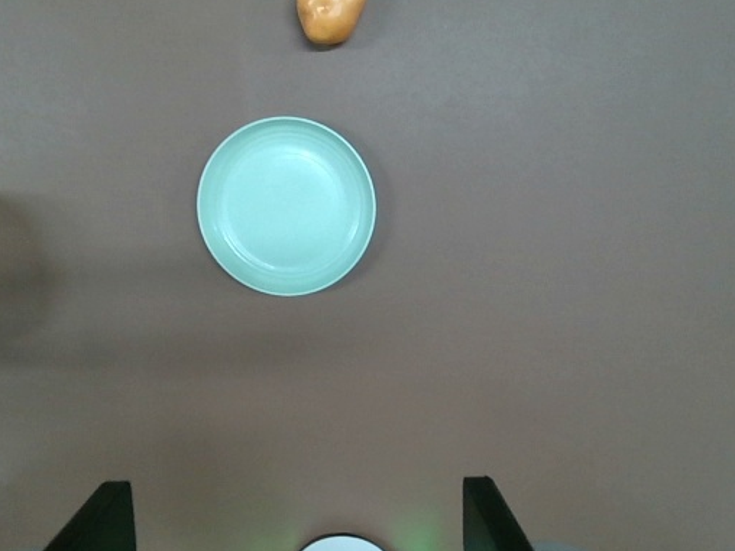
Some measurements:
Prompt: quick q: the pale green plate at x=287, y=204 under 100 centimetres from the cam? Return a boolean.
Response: True

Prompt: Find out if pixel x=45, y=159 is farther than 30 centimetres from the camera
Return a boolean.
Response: True

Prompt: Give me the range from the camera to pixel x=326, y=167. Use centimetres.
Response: ~62.1 centimetres.

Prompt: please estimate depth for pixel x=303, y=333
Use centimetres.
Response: ~67.2 centimetres.

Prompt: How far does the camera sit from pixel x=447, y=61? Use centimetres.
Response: ~60.9 centimetres.

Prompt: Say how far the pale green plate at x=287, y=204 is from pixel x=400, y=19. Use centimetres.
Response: ~23.3 centimetres.

